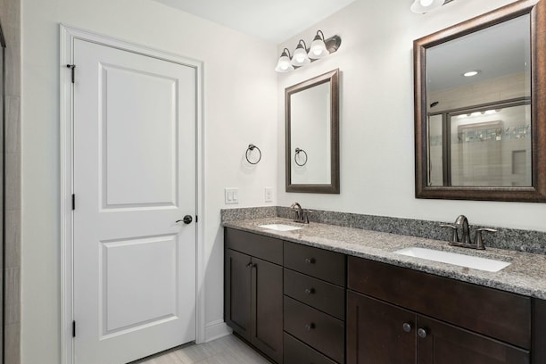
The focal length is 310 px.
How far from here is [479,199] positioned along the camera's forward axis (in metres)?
1.54

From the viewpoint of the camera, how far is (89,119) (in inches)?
74.4

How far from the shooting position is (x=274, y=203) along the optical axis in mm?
2742

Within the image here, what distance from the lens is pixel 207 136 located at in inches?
92.5

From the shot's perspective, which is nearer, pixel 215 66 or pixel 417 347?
pixel 417 347

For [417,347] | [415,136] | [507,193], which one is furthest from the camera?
[415,136]

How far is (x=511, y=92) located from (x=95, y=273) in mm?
2442

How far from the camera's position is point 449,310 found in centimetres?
113

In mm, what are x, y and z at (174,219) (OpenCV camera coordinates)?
(-697, 268, 2214)

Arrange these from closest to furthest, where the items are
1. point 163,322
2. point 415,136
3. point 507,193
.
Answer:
1. point 507,193
2. point 415,136
3. point 163,322

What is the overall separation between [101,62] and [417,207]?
82.0 inches

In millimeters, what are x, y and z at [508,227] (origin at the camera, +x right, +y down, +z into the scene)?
(1091, 212, 1445)

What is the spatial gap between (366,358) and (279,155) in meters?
1.71

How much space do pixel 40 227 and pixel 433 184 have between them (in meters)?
2.18

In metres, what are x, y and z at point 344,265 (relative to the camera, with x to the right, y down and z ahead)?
(0.34, 0.40, 1.50)

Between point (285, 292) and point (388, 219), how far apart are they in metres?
0.76

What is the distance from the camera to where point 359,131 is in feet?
6.83

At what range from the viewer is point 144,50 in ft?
6.84

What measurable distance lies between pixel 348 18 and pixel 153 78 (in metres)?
1.40

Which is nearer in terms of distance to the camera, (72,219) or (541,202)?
(541,202)

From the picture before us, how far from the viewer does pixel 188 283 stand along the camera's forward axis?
2276mm

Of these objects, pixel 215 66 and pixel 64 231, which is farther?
pixel 215 66

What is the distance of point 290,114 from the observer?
2631 mm
